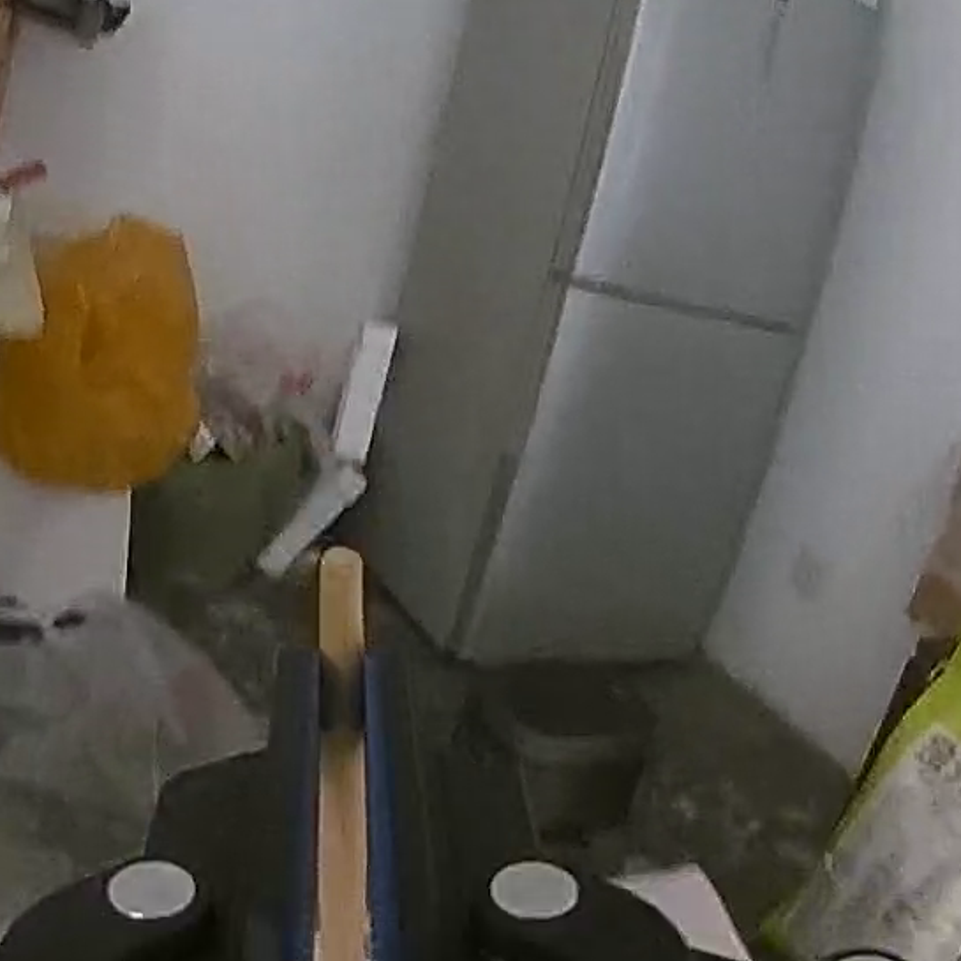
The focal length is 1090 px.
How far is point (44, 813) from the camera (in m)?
1.255
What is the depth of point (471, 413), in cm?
200.1
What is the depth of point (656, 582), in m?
2.072
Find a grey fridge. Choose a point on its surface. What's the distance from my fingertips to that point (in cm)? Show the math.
Where the fingertips would meet: pixel (344, 701), depth ≈ 13.1 cm
Grey fridge: pixel (667, 62), depth ≈ 171.0 cm
Forward = object depth - fingertip depth = 171.0 - 13.1 = 157.9 cm
Right of the fingertips ≈ 54.2 cm
Down from the fingertips ≈ -63.5 cm
Straight-line distance = √(forward² + right² + down²) = √(157.9² + 54.2² + (-63.5)²) = 178.6 cm
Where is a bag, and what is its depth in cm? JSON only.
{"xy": [89, 404], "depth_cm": 165.0}
